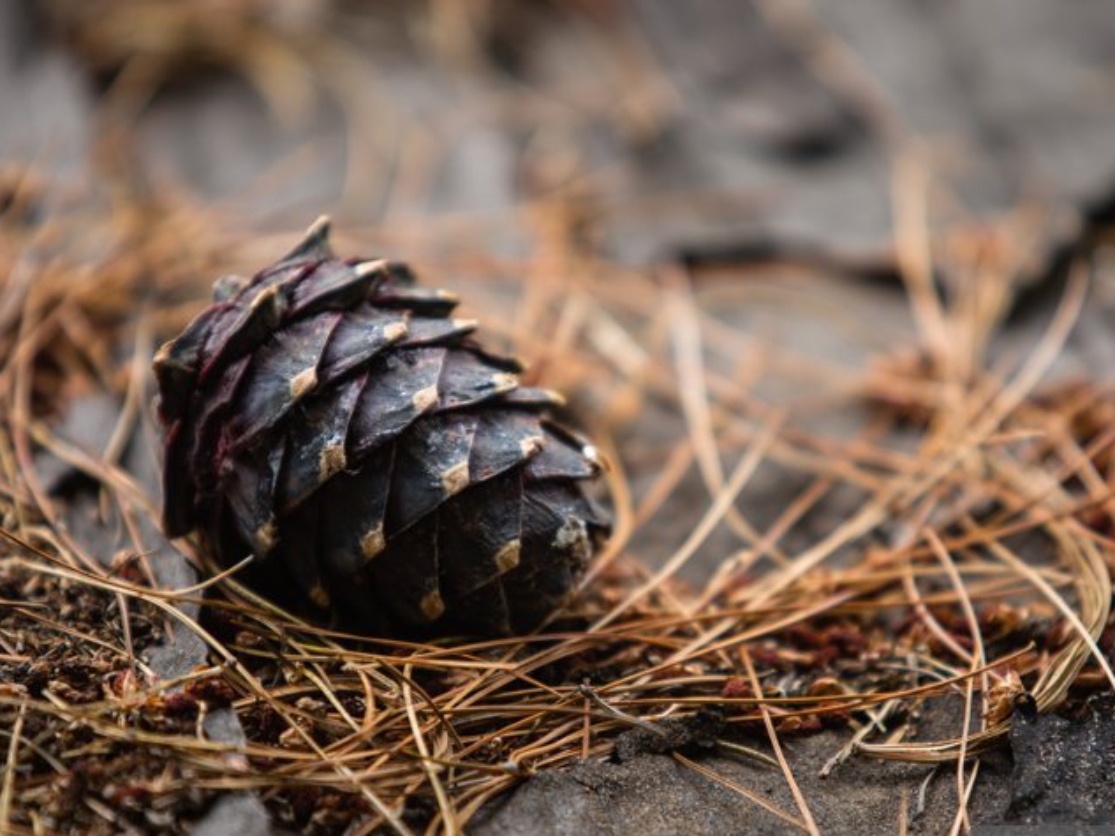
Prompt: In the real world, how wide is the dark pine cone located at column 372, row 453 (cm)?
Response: 4.6 cm

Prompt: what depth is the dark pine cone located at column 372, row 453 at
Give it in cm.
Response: 21.9 cm

